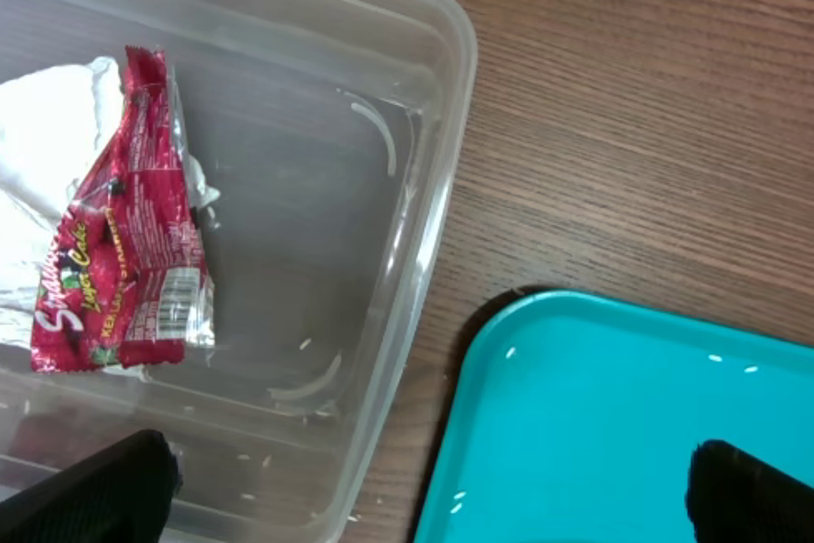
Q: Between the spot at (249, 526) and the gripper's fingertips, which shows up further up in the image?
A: The gripper's fingertips are further up in the image.
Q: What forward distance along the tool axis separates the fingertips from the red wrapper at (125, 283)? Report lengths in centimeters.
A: The red wrapper at (125, 283) lies ahead of the gripper tips, along the gripper axis, by 12.6 cm.
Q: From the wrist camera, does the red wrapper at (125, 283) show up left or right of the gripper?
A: Measured against the claw, the red wrapper at (125, 283) lies left.
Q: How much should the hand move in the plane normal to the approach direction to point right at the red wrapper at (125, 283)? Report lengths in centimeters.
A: In the tool frame, pointing the fingers straight at the red wrapper at (125, 283) calls for a shift of 12.7 cm left and 3.1 cm down.
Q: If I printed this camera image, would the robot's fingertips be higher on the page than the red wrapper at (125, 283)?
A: No.
